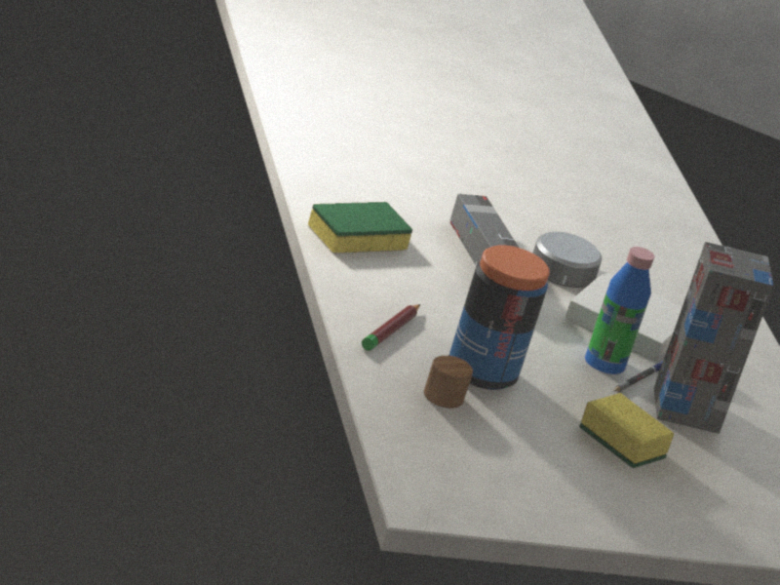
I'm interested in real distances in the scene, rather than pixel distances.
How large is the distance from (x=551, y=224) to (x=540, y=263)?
17.46 inches

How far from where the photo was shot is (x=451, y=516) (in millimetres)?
2849

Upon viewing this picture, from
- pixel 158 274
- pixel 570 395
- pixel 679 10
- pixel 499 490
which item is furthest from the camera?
pixel 679 10

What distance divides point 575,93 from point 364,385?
99.5 cm

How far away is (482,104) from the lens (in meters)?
3.785

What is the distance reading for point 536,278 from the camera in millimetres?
3039

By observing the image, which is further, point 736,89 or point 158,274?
point 736,89

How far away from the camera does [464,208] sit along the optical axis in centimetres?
339.9

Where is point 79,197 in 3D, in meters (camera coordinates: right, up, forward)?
(-0.570, 0.175, 5.008)

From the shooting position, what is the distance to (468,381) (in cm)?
303.4

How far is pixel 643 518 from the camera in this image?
2942 mm

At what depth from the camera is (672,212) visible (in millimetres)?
3638

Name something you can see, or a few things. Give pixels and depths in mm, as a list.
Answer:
- pen [638, 377]: 3198 mm
- sponge [626, 430]: 3026 mm

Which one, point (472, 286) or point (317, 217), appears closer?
point (472, 286)

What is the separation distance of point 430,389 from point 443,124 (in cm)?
73.9

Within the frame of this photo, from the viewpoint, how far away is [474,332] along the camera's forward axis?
3068 millimetres

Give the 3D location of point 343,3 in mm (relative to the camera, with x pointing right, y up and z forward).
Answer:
(-67, 421, 3974)

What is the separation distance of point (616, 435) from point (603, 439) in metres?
0.023
